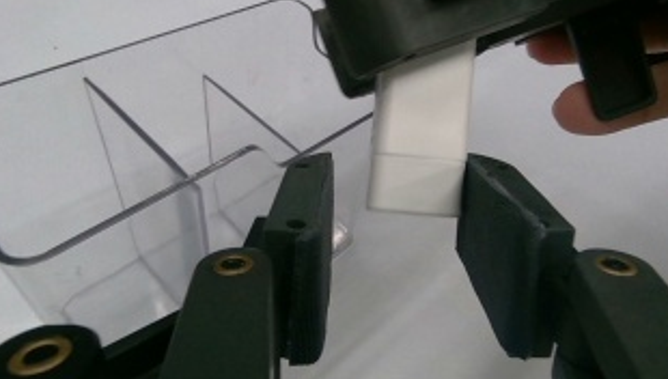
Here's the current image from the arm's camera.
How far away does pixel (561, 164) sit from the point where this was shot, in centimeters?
30.6 centimeters
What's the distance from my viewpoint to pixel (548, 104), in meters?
0.353 meters
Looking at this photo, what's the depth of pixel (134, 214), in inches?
4.3 inches
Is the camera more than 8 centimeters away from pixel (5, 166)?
yes
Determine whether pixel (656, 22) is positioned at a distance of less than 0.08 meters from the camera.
no
